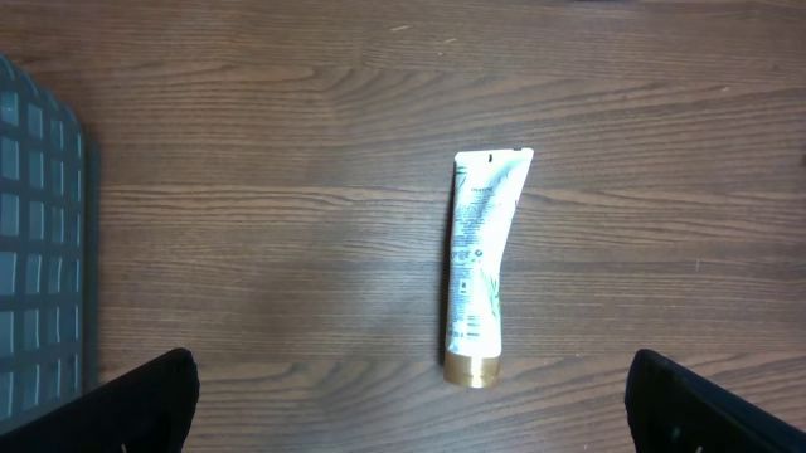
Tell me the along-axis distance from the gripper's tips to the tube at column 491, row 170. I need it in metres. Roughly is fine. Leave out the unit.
0.29

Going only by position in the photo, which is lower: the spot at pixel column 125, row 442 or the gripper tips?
the spot at pixel column 125, row 442

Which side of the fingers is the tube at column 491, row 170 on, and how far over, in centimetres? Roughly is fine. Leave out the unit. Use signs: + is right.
8

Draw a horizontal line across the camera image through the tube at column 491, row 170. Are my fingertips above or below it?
below

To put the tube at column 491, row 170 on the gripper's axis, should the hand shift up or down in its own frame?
down

